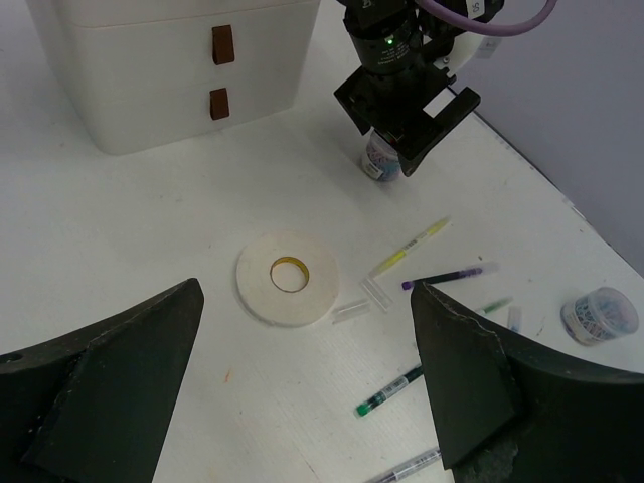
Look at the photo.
> Please tell me the depth of pixel (23, 320) as seen from the camera.
Options: 125 cm | 34 cm | 81 cm | 52 cm
34 cm
> Camera distance of pixel (306, 307)?
Options: 28 cm | 40 cm
40 cm
> What distance is there between pixel (23, 320) and pixel (9, 376)?
Options: 53 cm | 35 cm | 23 cm
35 cm
> Estimate depth: pixel (336, 101).
Options: 59 cm | 95 cm
59 cm
> Which sits further from the lens, pixel (9, 376) or pixel (257, 238)?
Options: pixel (257, 238) | pixel (9, 376)
pixel (257, 238)
> Using depth, how far is pixel (19, 182) from pixel (306, 307)?
Options: 20 cm | 84 cm | 52 cm | 32 cm
32 cm
